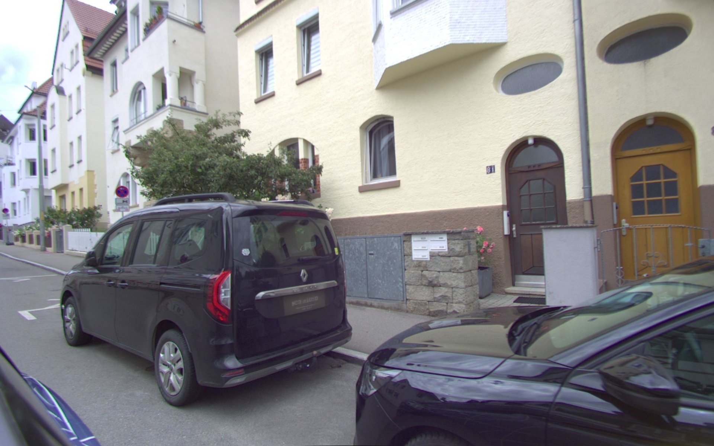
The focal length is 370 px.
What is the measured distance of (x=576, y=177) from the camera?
617 cm

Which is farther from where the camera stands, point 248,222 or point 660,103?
point 660,103

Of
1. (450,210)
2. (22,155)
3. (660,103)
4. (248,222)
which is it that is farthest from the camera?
(22,155)

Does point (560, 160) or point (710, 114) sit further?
point (560, 160)

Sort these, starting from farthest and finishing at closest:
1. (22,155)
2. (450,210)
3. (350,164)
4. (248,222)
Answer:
(22,155) > (350,164) > (450,210) > (248,222)

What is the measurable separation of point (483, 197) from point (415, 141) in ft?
6.35

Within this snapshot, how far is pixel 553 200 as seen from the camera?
263 inches

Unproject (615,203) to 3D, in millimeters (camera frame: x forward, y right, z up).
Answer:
(5720, 4064, 276)

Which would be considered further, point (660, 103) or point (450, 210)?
point (450, 210)

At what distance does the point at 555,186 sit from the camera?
6645 millimetres

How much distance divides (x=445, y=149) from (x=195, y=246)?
562 centimetres

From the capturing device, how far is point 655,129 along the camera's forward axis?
5770 millimetres

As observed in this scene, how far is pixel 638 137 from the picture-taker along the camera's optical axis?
582cm

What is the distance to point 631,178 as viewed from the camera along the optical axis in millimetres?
5904

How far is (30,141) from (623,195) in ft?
150

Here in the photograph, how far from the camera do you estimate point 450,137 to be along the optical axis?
7.62m

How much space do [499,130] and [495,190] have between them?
109 cm

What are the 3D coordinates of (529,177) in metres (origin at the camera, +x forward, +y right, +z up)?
(6.92, 3.31, 0.80)

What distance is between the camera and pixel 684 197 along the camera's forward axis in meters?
5.54

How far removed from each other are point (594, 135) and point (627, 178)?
2.82 ft

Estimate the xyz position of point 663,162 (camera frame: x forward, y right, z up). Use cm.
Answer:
(570, 479, 89)

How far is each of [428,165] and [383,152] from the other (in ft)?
5.79

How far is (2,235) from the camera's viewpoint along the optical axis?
114ft
